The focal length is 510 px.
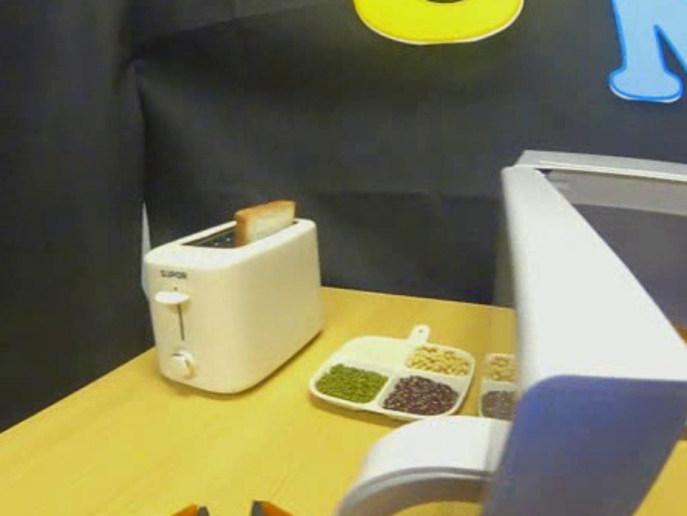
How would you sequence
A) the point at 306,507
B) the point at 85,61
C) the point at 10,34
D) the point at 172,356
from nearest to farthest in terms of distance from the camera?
the point at 306,507 → the point at 172,356 → the point at 10,34 → the point at 85,61

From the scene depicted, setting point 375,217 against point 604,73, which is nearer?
point 604,73

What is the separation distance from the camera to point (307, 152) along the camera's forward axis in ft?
2.692

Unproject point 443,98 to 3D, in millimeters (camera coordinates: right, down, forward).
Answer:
(161, -277, 727)

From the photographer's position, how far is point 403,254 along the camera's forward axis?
0.800m

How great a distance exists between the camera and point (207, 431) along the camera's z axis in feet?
1.370

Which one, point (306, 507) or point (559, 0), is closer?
point (306, 507)

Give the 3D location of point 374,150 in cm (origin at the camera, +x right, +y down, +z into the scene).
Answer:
(5.4, -19.3, 78.4)

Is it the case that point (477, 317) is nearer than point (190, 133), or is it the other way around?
point (477, 317)

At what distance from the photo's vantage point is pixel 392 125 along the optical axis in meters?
0.764

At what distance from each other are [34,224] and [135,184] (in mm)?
230

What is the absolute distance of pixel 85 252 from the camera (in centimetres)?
79.7

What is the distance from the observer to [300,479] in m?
0.349

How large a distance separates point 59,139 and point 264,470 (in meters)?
0.696

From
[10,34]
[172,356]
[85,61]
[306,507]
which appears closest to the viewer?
[306,507]

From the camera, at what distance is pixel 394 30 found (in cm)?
72.7

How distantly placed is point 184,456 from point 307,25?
0.752 m

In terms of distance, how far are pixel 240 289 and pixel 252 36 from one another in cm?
59.5

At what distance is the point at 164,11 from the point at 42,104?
333 millimetres

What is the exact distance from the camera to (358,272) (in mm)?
835

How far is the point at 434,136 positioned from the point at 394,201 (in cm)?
13.3

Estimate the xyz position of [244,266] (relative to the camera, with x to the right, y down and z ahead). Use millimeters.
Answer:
(-89, 8, 452)

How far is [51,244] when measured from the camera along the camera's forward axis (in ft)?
2.410
